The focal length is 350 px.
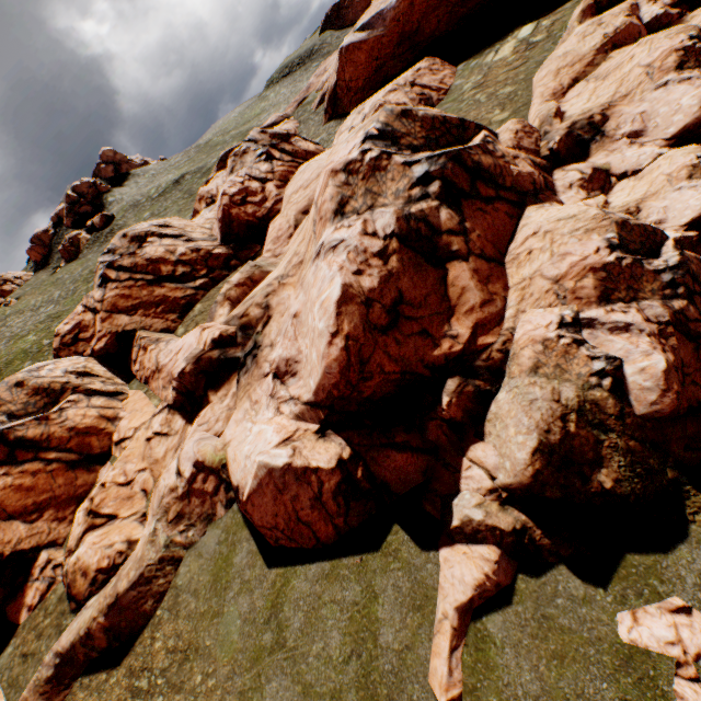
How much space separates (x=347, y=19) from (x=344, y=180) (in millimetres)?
81009

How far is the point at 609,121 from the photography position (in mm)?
15219

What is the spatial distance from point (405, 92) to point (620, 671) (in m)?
34.5

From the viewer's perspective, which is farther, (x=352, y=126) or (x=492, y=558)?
(x=352, y=126)

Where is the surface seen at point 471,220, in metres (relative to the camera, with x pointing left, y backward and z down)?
(-4.33, -12.53, -4.64)

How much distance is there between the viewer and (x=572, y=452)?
8492 millimetres

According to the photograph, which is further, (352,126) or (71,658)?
(352,126)

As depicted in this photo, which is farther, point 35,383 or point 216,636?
point 35,383

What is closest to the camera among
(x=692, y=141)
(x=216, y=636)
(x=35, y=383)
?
(x=216, y=636)

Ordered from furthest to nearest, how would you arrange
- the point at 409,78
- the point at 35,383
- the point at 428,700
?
the point at 409,78, the point at 35,383, the point at 428,700

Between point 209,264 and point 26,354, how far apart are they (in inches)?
1118

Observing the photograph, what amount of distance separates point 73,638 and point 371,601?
12535mm

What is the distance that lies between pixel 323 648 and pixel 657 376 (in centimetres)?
1122

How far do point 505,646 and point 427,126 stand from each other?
18518 mm

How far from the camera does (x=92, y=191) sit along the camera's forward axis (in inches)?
2692

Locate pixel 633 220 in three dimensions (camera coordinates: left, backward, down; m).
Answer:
(-8.31, -10.29, -3.81)

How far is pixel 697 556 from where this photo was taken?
7539mm

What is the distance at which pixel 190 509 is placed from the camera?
49.5 feet

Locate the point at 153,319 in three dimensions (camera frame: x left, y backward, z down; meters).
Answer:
(16.03, -28.58, -2.55)

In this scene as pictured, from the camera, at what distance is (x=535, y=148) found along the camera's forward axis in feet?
52.5

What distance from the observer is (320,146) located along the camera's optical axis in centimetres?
3738

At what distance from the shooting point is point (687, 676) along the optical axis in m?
6.67

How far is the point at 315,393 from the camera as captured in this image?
1273 centimetres
